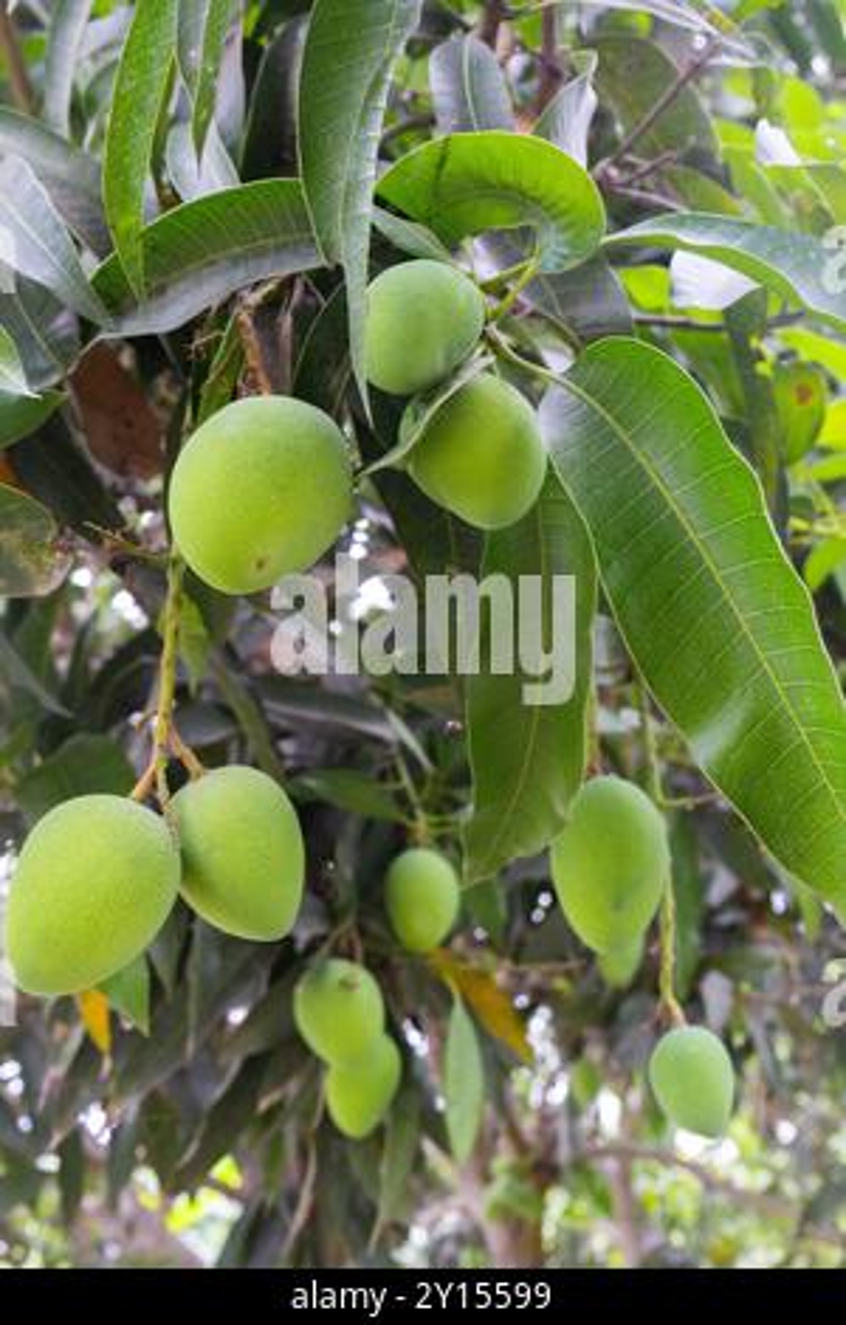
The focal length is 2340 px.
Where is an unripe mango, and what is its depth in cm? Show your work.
Location: (260, 491)
Edges: (204, 579), (314, 410)
Apparent size = √((314 - 204)² + (579 - 410)²) = 202 px
True size ≈ 7.5 cm
Depth = focal length · true size / apparent size = 2340 · 7.5 / 202 = 86.9 cm
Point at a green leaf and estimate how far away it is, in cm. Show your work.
Location: (500, 709)
Edges: (503, 866), (556, 480)
Apparent size = √((556 - 503)² + (866 - 480)²) = 390 px
True size ≈ 17.3 cm
Depth = focal length · true size / apparent size = 2340 · 17.3 / 390 = 103.8 cm
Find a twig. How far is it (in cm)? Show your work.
Location: (661, 105)
Edges: (599, 179), (720, 35)
Apparent size = √((720 - 599)² + (179 - 35)²) = 188 px
True size ≈ 10.0 cm
Depth = focal length · true size / apparent size = 2340 · 10.0 / 188 = 124.5 cm
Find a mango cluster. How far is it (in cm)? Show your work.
Location: (469, 418)
Edges: (396, 266), (509, 522)
Apparent size = √((509 - 396)² + (522 - 266)²) = 280 px
True size ≈ 10.7 cm
Depth = focal length · true size / apparent size = 2340 · 10.7 / 280 = 89.4 cm
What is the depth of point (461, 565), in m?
1.085
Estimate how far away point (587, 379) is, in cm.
95.2
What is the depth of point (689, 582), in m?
0.918
